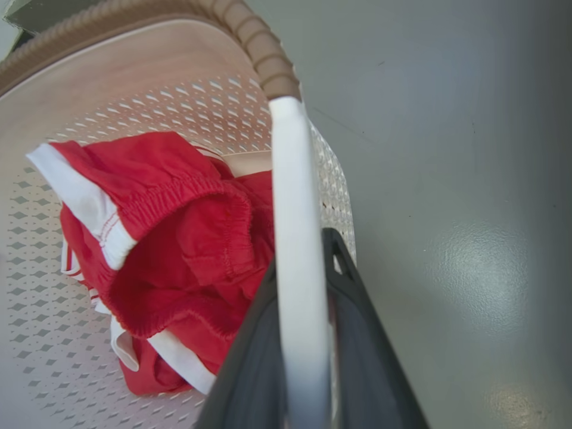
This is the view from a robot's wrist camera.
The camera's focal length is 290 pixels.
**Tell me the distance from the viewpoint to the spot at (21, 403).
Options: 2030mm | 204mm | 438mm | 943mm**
204mm

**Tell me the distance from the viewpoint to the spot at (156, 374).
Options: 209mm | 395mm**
209mm

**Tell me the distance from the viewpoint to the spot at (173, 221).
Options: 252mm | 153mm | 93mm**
153mm

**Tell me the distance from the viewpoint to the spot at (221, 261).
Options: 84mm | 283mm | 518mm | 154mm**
154mm

